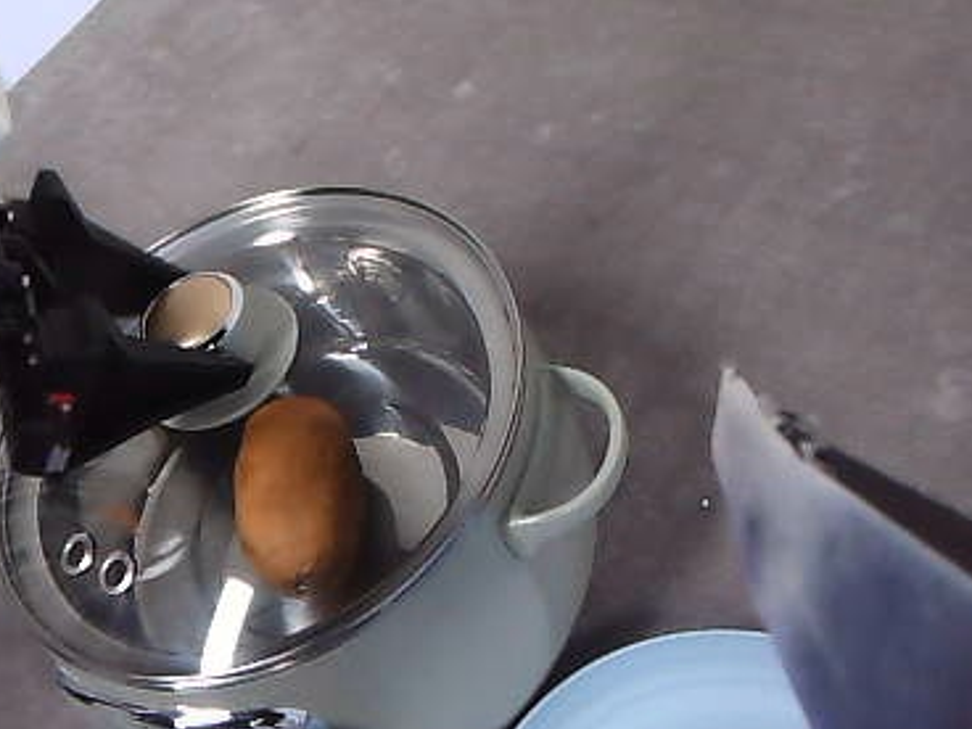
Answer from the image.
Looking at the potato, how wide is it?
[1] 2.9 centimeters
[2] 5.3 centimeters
2

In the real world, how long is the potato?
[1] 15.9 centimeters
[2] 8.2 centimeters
2

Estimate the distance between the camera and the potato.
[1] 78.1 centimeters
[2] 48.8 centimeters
2

